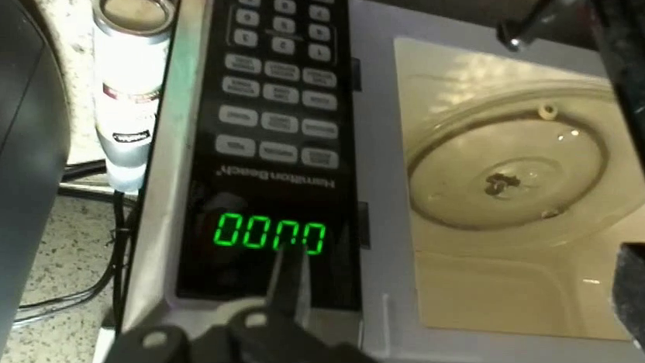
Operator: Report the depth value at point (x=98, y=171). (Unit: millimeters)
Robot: 579 millimeters
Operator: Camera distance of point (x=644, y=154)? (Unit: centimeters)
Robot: 12.6 centimeters
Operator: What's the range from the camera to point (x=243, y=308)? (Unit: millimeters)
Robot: 118 millimeters
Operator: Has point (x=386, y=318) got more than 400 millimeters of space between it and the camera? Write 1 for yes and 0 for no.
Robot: 0
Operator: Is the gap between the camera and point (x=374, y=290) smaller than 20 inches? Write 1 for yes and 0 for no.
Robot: 1
